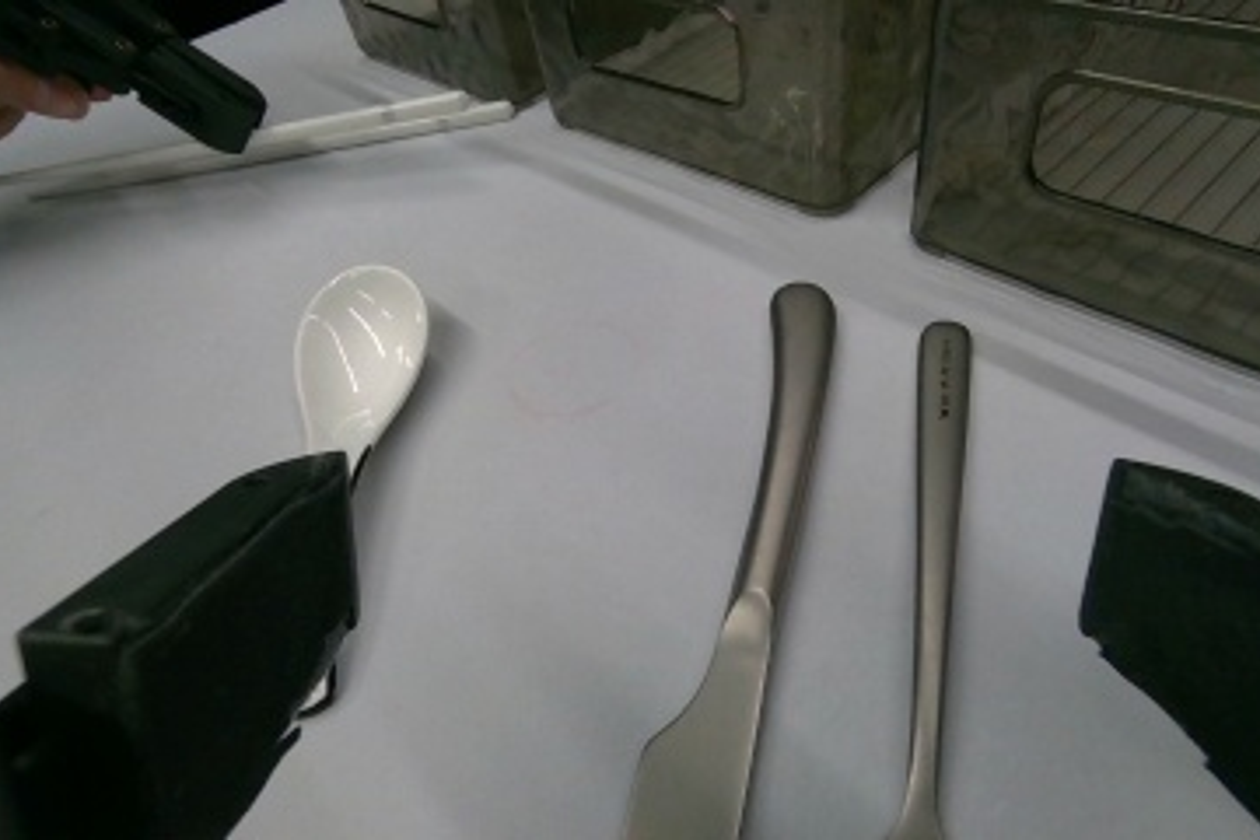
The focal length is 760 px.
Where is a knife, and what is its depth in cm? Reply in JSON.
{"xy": [687, 796], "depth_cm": 14.0}
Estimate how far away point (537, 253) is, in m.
0.268
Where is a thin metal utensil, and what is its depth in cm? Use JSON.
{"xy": [946, 337], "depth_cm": 20.3}
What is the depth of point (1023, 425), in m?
0.182
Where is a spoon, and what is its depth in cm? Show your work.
Location: (365, 323)
Endpoints: (305, 439), (404, 273)
Apparent size = √((404 − 305)² + (439 − 273)²) = 193 px
Real size ≈ 5.7 cm
Depth = focal length × real size / apparent size = 760 × 5.7 / 193 = 22.4 cm
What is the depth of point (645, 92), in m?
0.273
